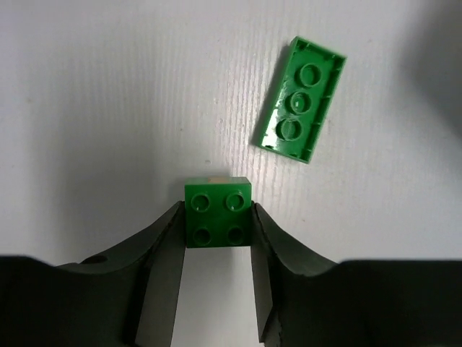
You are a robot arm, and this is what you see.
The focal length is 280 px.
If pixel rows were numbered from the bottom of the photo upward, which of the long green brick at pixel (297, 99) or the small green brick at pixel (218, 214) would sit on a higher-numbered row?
the long green brick
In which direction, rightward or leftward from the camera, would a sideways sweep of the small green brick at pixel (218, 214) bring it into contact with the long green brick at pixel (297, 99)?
rightward
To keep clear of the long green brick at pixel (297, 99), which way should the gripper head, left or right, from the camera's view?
left
